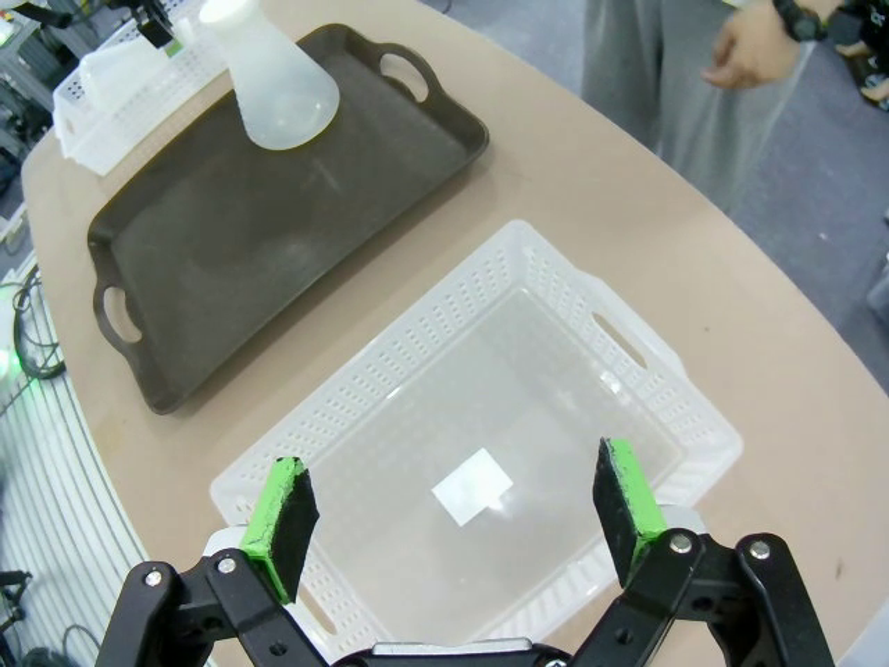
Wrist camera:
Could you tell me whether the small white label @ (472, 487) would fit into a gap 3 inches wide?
Yes.
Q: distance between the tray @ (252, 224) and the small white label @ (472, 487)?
Around 12.6 inches.
